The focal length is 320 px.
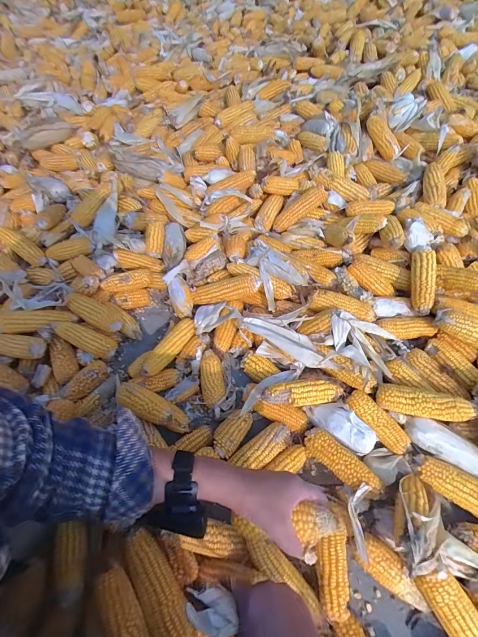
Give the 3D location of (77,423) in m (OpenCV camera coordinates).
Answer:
(-0.181, 0.118, 0.354)

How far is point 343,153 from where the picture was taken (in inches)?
38.56

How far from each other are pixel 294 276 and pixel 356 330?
173mm

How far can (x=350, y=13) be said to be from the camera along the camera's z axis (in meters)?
2.09

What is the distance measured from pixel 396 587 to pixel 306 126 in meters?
1.25

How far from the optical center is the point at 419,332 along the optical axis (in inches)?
27.13

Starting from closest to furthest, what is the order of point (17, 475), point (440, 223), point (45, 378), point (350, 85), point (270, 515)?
point (17, 475) → point (270, 515) → point (45, 378) → point (440, 223) → point (350, 85)

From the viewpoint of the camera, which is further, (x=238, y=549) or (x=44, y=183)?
(x=44, y=183)

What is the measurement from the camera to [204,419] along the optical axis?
25.22 inches

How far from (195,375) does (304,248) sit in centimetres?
42.6

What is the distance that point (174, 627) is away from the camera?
0.42 meters

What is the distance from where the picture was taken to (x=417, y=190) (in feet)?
2.96

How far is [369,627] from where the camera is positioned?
474 millimetres

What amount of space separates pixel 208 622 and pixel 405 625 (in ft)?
1.18

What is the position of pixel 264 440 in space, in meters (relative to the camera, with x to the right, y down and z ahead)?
(0.045, 0.219, 0.569)

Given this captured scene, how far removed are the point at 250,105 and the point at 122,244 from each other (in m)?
0.81

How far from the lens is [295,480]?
0.39 m

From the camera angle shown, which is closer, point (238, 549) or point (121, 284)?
point (238, 549)

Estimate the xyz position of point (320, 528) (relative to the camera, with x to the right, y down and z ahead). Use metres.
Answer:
(0.094, 0.243, 0.365)

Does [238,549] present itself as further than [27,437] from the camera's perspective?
Yes

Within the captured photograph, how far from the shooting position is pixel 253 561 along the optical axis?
48.0cm

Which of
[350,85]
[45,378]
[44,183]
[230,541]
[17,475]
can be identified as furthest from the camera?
[350,85]

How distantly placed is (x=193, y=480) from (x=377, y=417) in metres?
0.38
